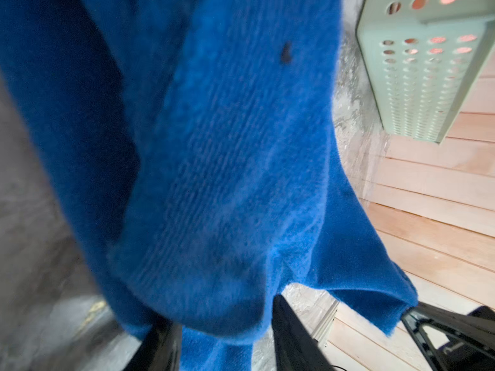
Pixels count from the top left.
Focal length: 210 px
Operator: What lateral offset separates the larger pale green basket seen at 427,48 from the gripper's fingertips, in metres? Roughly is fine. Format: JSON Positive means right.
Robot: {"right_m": 0.15}
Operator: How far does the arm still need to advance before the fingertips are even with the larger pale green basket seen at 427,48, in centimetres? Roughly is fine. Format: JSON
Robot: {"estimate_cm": 13}
